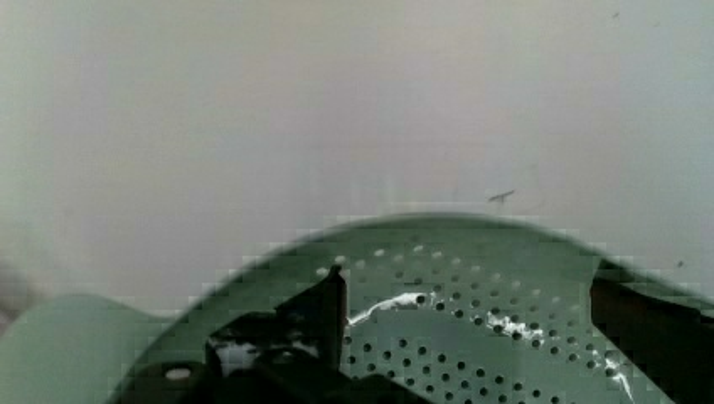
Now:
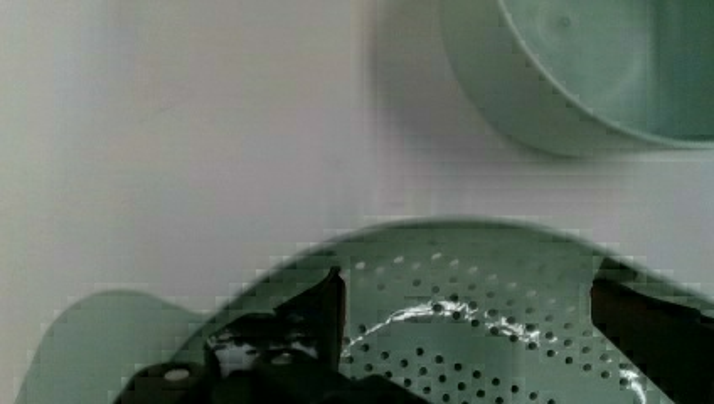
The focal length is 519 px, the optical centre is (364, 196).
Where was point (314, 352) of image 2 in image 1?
on the gripper
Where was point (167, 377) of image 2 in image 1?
on the gripper
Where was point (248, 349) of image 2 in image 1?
on the gripper
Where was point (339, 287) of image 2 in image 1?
on the gripper
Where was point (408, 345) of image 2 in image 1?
out of view
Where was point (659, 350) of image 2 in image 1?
on the gripper
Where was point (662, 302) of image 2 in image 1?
on the gripper
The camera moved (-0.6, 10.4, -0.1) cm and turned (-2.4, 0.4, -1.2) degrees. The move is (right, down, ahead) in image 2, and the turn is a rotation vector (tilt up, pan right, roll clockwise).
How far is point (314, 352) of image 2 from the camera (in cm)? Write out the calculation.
Same point in image 1: it moves with the camera, so can't triangulate
Depth ~ 10.8 cm
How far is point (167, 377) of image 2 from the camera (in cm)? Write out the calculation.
Same point in image 1: it moves with the camera, so can't triangulate
Depth ~ 9.6 cm
